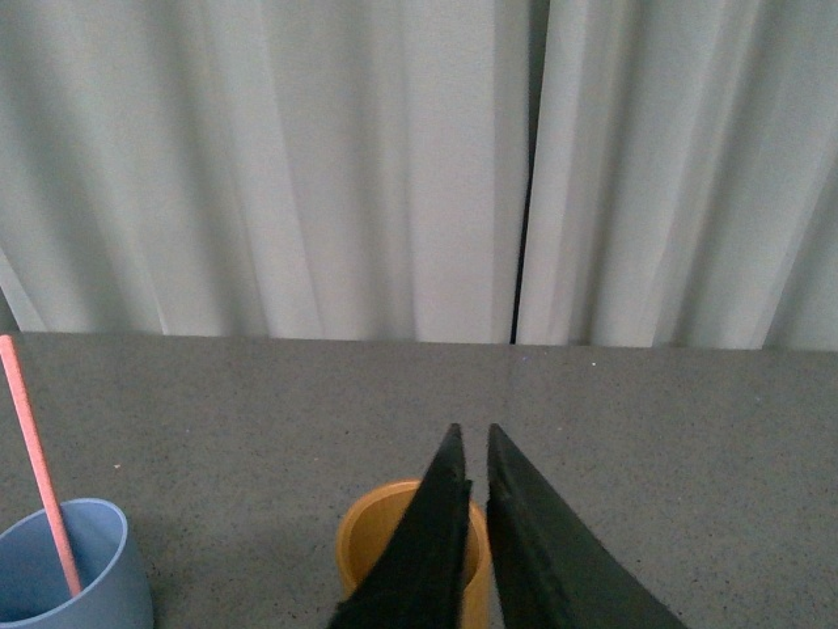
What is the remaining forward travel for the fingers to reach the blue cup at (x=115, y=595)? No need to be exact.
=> 0.10 meters
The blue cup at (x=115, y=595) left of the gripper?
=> yes
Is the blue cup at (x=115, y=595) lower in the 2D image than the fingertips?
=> yes
